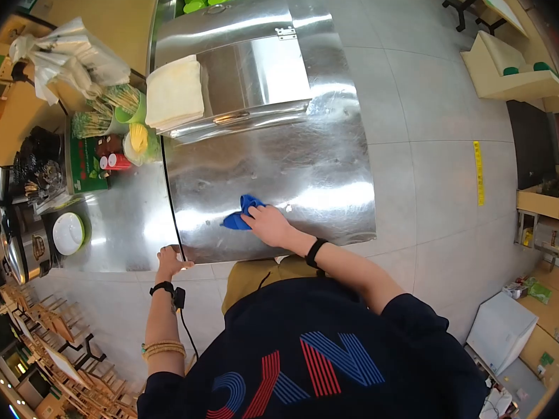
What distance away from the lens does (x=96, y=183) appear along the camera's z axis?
0.586 m

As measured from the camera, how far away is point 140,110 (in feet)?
1.648

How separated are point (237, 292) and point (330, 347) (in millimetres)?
400

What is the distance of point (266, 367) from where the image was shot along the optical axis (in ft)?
0.757

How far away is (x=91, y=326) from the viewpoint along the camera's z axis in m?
1.703

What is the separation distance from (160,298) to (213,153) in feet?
1.433

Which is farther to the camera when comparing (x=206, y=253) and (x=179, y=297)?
(x=206, y=253)

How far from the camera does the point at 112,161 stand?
1.802 ft

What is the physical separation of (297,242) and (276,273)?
117mm

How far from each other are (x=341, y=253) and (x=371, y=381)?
318 millimetres

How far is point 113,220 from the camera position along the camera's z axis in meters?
1.793

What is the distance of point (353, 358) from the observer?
20.6cm

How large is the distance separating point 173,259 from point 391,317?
0.604 m

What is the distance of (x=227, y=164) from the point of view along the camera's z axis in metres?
0.629

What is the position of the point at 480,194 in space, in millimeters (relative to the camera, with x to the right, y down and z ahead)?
(1916, -149, 1389)

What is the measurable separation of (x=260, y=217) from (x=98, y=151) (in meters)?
0.615

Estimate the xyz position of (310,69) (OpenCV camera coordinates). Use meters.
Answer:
(0.097, -0.440, 0.572)

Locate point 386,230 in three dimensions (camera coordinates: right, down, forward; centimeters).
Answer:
(73.6, 14.0, 135.5)

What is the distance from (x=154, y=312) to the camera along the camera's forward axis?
15.37 inches

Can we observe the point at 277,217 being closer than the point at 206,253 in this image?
Yes
